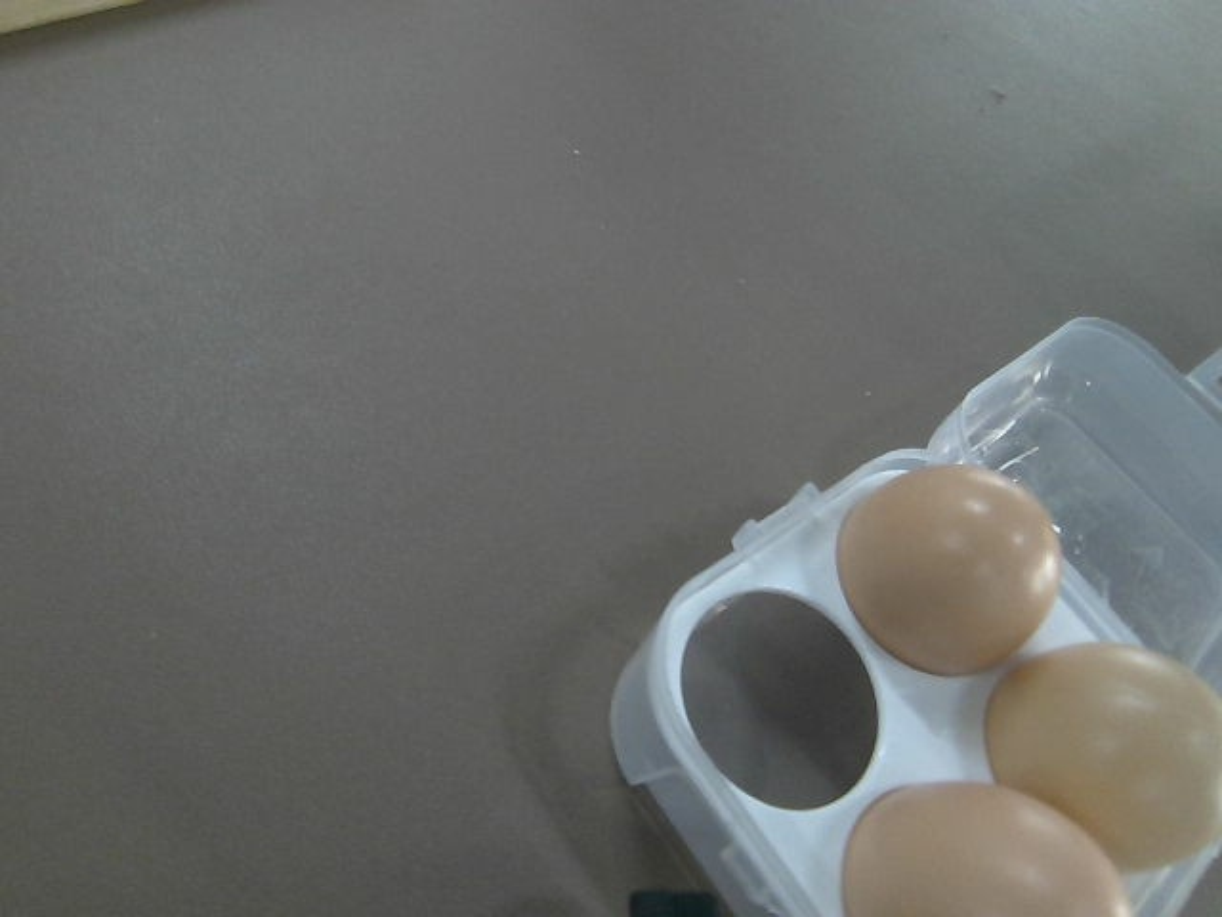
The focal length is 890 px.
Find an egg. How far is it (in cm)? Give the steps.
Pixel: (936, 849)
Endpoints: (846, 850), (1098, 850)
Size in pixels = 1098 - 846 = 252 px
True size ≈ 4.1 cm
Depth = focal length × true size / size in pixels = 890 × 4.1 / 252 = 14.5 cm
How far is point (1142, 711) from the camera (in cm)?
15.9
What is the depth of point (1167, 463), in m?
0.263
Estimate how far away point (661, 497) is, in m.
0.221
